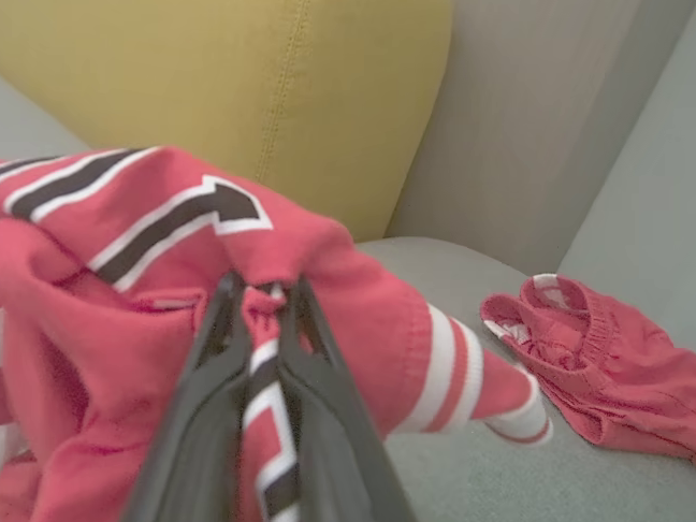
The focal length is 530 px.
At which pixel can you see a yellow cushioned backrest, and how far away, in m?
(196, 35), 0.553 m

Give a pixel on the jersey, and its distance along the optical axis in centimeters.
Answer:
[88, 261], 9.5 centimeters

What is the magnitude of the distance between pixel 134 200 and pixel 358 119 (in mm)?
530

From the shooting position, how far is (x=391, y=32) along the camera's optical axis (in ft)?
1.885

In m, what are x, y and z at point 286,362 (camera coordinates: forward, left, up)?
(0.079, 0.009, -0.015)

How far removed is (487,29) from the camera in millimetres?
686

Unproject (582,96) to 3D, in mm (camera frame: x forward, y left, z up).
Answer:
(639, -265, 190)

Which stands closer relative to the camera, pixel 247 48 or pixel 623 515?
pixel 623 515

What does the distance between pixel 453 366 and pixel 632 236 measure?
85.0cm

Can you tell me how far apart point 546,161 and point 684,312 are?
1.180ft

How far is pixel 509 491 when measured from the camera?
30.7 centimetres

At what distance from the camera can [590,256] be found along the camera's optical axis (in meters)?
0.909

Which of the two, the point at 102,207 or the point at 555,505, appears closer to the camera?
the point at 102,207

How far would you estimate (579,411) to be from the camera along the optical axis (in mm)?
386

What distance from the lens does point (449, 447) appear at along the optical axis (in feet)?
1.052

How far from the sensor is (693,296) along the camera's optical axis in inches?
32.95

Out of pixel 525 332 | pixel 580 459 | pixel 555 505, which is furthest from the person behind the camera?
pixel 525 332

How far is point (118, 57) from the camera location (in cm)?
65.7

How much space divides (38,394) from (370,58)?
1.732 ft
